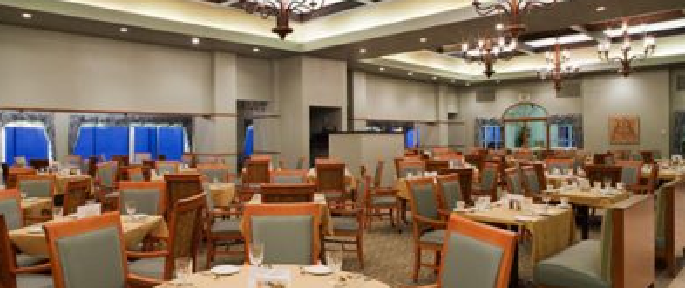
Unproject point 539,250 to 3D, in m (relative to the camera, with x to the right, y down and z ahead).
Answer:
(1.56, 0.86, 4.11)

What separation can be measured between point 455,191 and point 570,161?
505 centimetres

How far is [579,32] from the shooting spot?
11.8 meters

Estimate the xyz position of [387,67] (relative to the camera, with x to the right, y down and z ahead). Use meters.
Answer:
(1.26, -2.22, 14.44)

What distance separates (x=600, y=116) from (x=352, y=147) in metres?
10.7

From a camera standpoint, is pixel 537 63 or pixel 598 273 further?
pixel 537 63

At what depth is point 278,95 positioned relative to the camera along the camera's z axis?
1249 centimetres

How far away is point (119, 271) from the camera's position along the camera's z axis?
2575 mm

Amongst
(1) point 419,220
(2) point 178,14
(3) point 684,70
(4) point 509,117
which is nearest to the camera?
(1) point 419,220

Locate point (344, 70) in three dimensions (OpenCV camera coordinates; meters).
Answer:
(0.00, -1.94, 13.09)

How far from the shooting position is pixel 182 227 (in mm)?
3155

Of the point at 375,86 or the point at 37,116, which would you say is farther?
the point at 375,86

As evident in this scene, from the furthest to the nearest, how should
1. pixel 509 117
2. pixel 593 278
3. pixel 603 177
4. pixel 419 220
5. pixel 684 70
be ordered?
pixel 509 117 > pixel 684 70 > pixel 603 177 > pixel 419 220 > pixel 593 278

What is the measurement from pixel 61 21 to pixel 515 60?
13555 mm

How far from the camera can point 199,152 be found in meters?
11.3

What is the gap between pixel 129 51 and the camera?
9935 millimetres

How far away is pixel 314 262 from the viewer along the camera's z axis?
9.84ft

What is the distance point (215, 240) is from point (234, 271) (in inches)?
100

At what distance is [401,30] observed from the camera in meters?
9.55

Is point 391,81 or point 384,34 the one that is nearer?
point 384,34

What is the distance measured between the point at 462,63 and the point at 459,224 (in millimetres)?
15144

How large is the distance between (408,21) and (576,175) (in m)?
3.94

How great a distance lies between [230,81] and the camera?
11377 millimetres
